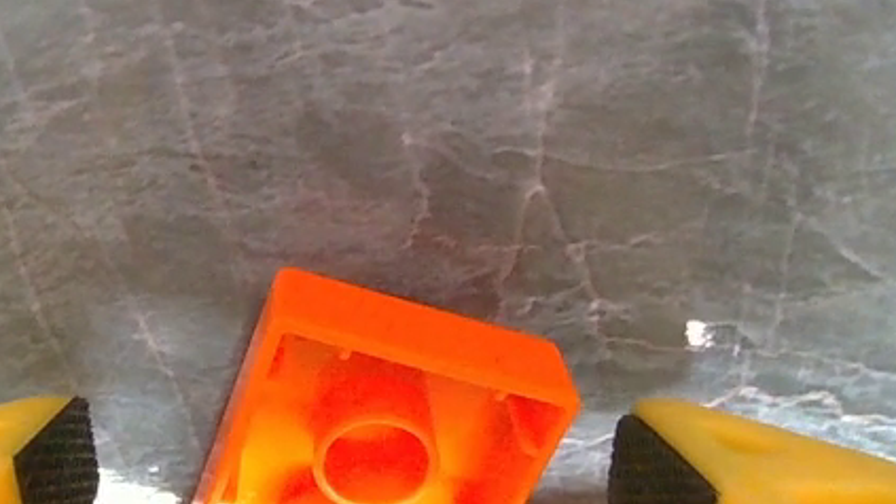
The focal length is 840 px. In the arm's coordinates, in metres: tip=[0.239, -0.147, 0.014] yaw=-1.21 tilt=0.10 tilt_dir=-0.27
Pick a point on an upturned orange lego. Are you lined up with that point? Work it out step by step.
Upturned orange lego: at (373, 456)
Going straight down, the gripper lands at: (351, 437)
Error right in the picture ≈ 0.002 m
Error up in the picture ≈ 0.002 m
Picture right, in the arm's axes = (cos(yaw), sin(yaw)) = (cos(-1.21), sin(-1.21)) = (0.353, -0.936)
Picture up, in the arm's axes = (-sin(yaw), cos(yaw)) = (0.936, 0.353)
Move = error right · picture right + error up · picture up = 0.002 · (0.353, -0.936) + 0.002 · (0.936, 0.353) = (0.003, -0.001) m
Goal = tip + move = (0.239, -0.147) + (0.003, -0.001) = (0.242, -0.148) m
Length of the move = √(0.003² + (-0.001)²) = 0.003 m
Lined up (within 0.02 m)? 0.003 < 0.02, so yes
